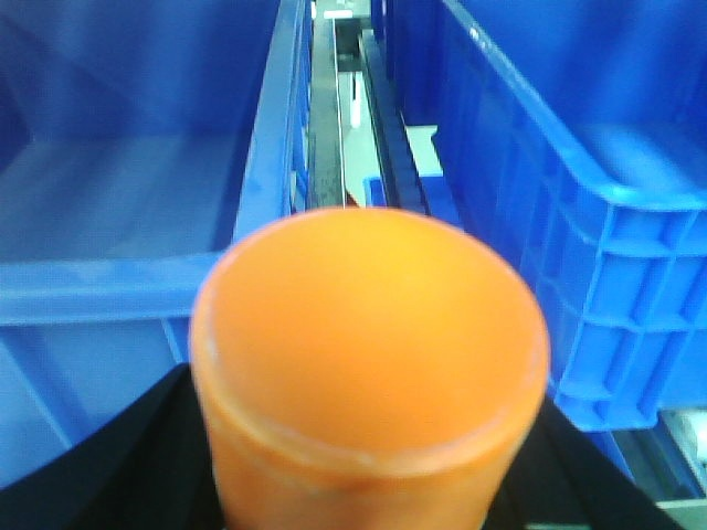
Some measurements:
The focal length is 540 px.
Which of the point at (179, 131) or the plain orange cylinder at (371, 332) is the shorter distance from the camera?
The plain orange cylinder at (371, 332).
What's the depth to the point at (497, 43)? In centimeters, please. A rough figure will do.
Approximately 60 centimeters.
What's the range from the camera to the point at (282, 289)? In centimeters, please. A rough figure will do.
Approximately 8 centimeters.
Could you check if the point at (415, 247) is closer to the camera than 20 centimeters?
Yes.
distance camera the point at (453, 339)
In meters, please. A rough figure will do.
Approximately 0.07 meters.
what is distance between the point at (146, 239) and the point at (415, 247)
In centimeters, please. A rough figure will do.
Approximately 43 centimeters.
